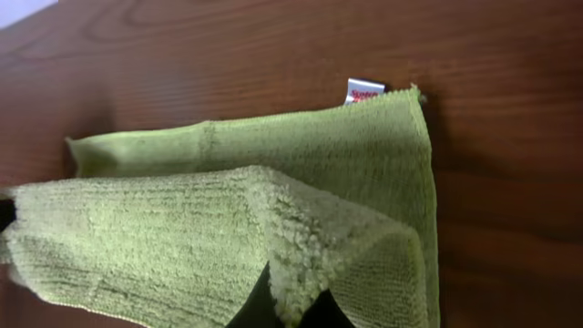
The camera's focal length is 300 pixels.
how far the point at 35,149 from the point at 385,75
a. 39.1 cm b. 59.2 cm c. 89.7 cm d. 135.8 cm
a

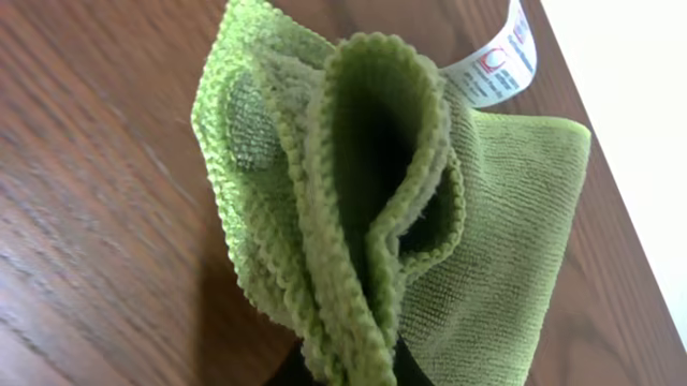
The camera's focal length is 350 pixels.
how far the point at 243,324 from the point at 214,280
1.9 cm

